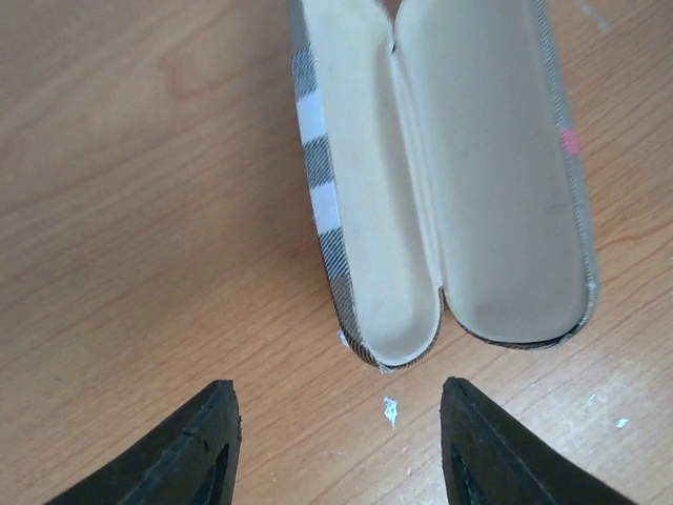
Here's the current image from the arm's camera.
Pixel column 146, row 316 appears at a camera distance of 17.8 cm.
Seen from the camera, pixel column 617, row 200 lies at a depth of 19.9 cm.
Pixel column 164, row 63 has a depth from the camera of 18.7 cm.
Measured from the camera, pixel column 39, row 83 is 18.2 cm away.
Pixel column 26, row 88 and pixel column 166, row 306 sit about 11.6 cm from each other.
